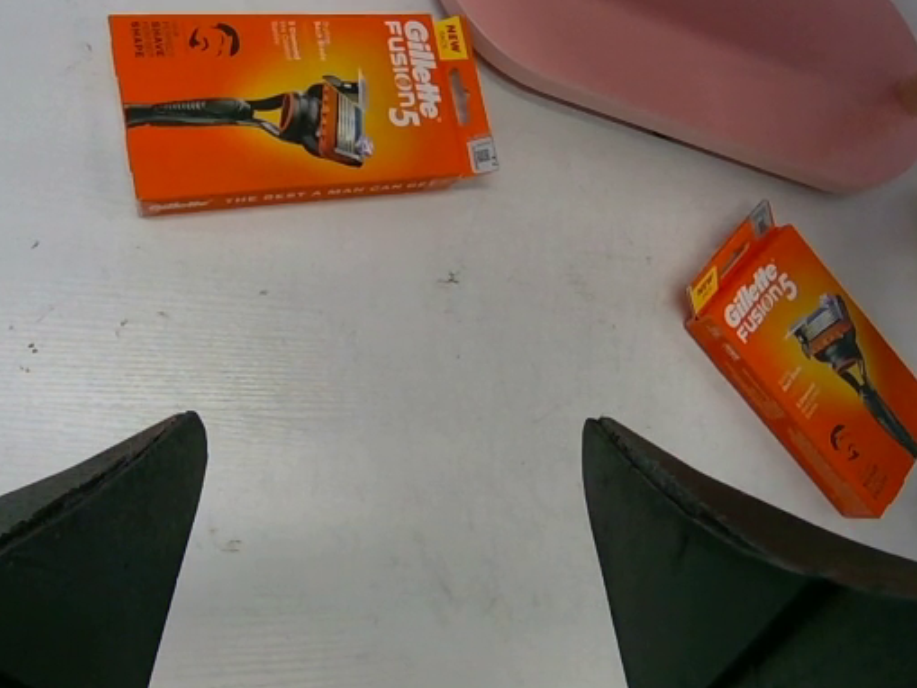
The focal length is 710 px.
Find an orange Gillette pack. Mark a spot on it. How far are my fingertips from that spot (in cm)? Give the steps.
Where the fingertips would meet: at (395, 428), depth ≈ 14.9 cm
Orange Gillette pack: at (786, 334), depth ≈ 44.7 cm
Forward = object depth - fingertip depth = 44.7 - 14.9 = 29.8 cm
Right of the fingertips ≈ 23.8 cm
Down from the fingertips ≈ -2.5 cm
Straight-line distance = √(forward² + right² + down²) = √(29.8² + 23.8² + (-2.5)²) = 38.2 cm
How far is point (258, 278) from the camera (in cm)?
37.4
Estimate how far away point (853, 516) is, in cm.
45.7
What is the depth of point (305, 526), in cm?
35.9
